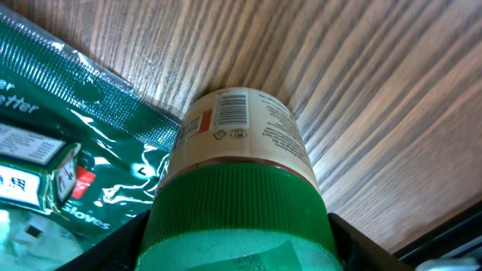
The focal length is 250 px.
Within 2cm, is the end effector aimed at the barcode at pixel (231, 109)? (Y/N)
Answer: N
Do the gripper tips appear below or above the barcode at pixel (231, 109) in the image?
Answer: below
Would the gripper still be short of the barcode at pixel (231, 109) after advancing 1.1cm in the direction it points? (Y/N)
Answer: Y
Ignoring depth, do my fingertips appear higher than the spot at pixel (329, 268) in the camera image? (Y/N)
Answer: Y
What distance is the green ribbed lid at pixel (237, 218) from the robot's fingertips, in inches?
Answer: 1.3in
